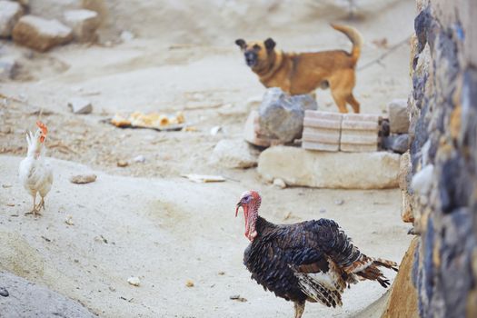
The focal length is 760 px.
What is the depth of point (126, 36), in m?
15.605
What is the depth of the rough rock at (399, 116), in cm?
850.8
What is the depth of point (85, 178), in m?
7.703
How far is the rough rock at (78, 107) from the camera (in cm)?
1116.4
